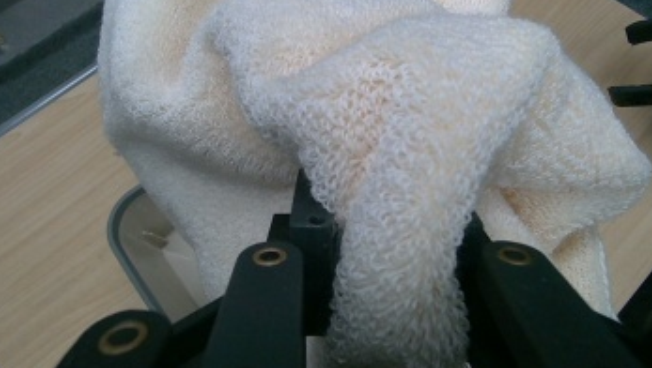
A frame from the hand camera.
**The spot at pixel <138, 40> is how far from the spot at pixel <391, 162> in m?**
About 0.080 meters

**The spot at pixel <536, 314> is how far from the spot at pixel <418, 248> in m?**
About 0.022 meters

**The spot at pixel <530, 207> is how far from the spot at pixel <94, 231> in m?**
About 0.449 meters

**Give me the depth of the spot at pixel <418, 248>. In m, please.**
About 0.074 meters

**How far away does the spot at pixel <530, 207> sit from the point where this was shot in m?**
About 0.101 meters

